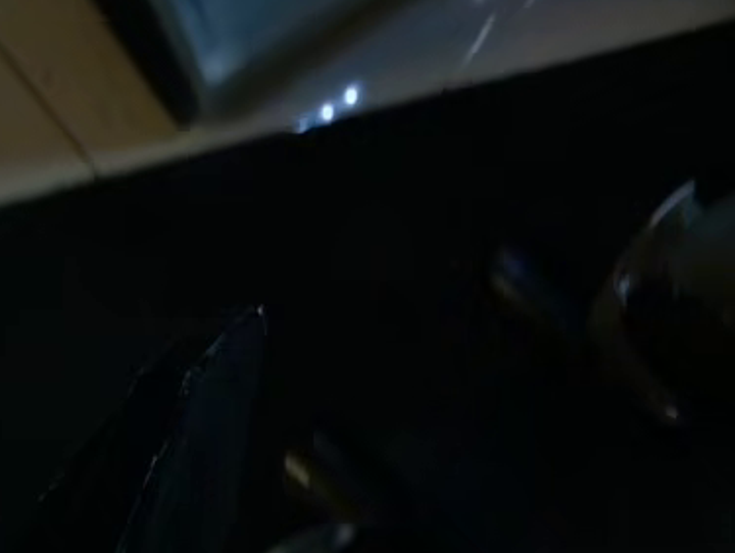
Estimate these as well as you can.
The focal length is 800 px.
distance camera to the spot at pixel column 151, row 461 - 7.7 cm
Euclidean distance the spot at pixel column 18, row 216 to the spot at pixel column 469, row 263 - 37.1 cm
depth of the spot at pixel column 196, row 110 - 62.0 cm
spatial distance the spot at pixel column 226, row 375 to the spot at pixel column 222, row 530 - 1.8 cm
3D distance between the spot at pixel column 48, row 28 and the spot at pixel column 196, row 110 - 17.1 cm
the spot at pixel column 469, row 263 z-depth - 68.1 cm
closer one (the spot at pixel column 226, row 375, the spot at pixel column 18, row 216) - the spot at pixel column 226, row 375
